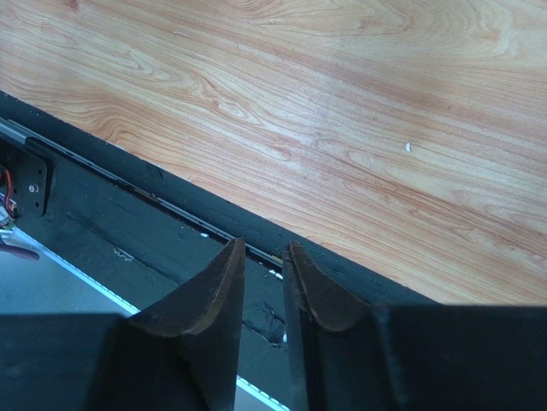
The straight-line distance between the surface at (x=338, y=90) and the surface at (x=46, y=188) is 33.9cm.
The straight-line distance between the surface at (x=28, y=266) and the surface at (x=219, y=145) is 33.0cm.
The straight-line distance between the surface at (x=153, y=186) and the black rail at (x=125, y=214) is 4.2cm.
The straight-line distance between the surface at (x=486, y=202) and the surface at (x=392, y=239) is 6.5cm.
